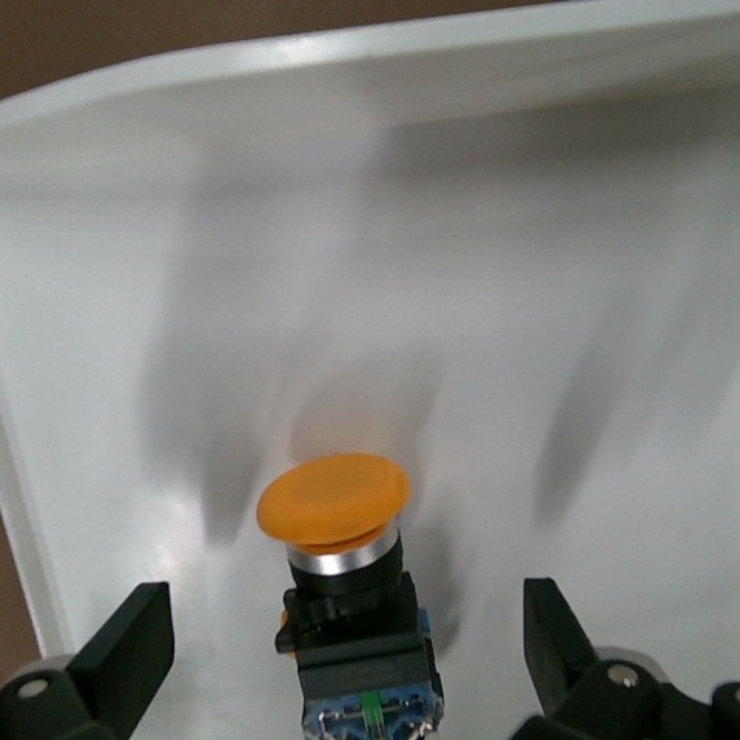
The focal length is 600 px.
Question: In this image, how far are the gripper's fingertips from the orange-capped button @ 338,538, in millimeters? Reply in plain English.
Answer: The separation between the fingertips and the orange-capped button @ 338,538 measures 38 millimeters.

